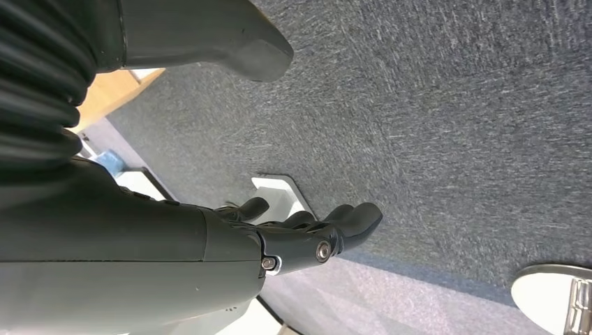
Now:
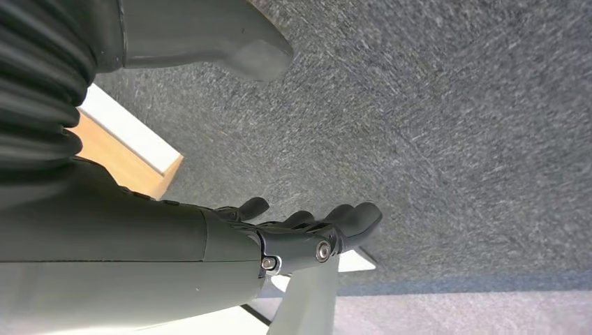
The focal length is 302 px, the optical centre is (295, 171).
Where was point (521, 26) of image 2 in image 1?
[519, 77]
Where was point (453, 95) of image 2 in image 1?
[439, 113]
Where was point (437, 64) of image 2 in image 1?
[436, 80]
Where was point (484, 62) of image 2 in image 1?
[476, 96]
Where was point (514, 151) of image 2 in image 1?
[469, 178]
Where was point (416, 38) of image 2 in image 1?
[427, 50]
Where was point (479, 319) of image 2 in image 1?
[387, 293]
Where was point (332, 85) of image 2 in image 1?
[335, 60]
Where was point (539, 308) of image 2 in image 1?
[436, 298]
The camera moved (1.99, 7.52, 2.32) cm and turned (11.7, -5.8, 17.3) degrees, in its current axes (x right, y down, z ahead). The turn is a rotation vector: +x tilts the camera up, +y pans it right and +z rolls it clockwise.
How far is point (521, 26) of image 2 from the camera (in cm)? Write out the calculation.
Same point in image 1: (519, 77)
Lens distortion: small
With the camera's turn undone = (519, 77) rotated by (-11.7, 5.8, -17.3) degrees = (522, 70)
Shift in y = 70 − 26 = 44 px
Pixels from centre = 70 − 171 = -101 px
Depth = (focal length × move down − pixels from centre × move ahead) ÷ shift = (302 × 7.52 − (-101) × 2.32) ÷ 44 = (2271.04 − (-234.32)) ÷ 44 = 2505.36 ÷ 44 = 56.9 cm
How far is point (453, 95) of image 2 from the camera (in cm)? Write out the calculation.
Same point in image 1: (439, 113)
Lens distortion: small
With the camera's turn undone = (439, 113) rotated by (-11.7, 5.8, -17.3) degrees = (457, 128)
Shift in y = 128 − 95 = 33 px
Pixels from centre = 128 − 171 = -43 px
Depth = (focal length × move down − pixels from centre × move ahead) ÷ shift = (302 × 7.52 − (-43) × 2.32) ÷ 33 = (2271.04 − (-99.76)) ÷ 33 = 2370.8 ÷ 33 = 71.8 cm
